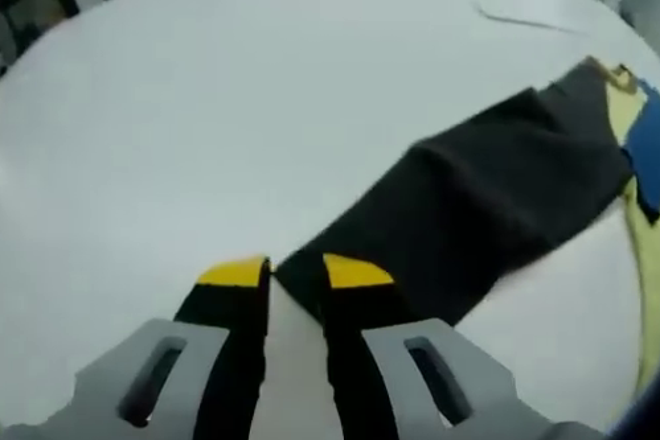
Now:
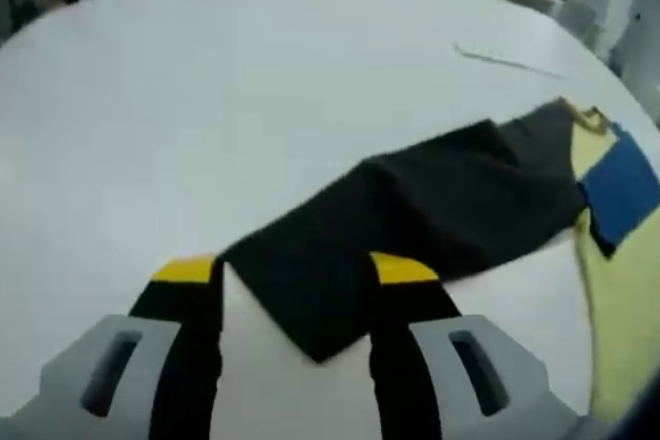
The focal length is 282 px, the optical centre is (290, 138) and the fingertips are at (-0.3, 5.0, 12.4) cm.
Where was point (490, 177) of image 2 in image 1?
[540, 150]
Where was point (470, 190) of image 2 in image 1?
[523, 167]
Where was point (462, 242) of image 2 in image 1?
[522, 223]
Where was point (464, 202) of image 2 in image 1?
[520, 180]
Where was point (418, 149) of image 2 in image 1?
[465, 128]
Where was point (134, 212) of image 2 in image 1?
[162, 226]
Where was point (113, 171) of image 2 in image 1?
[134, 186]
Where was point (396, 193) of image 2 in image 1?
[449, 177]
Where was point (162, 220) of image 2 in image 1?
[195, 230]
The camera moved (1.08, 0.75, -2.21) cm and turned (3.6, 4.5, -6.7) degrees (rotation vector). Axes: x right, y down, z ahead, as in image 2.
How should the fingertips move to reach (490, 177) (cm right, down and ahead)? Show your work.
Match in image 1: (540, 150)
Lens distortion: too large to triangulate
Depth ≈ 17.8 cm
Right of the camera ≈ 15.5 cm
Down from the camera ≈ 3.0 cm
Offset = (right, down, depth) - fingertips = (15.5, 3.0, 17.8) - (-0.3, 5.0, 12.4) = (15.8, -2.0, 5.4) cm
Is that point where the fingertips would close? no
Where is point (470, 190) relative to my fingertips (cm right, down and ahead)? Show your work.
Match in image 1: (523, 167)
Lens distortion: too large to triangulate
Depth ≈ 17.4 cm
Right of the camera ≈ 13.2 cm
Down from the camera ≈ 3.8 cm
Offset = (right, down, depth) - fingertips = (13.2, 3.8, 17.4) - (-0.3, 5.0, 12.4) = (13.5, -1.2, 5.0) cm
Is that point where the fingertips would close? no
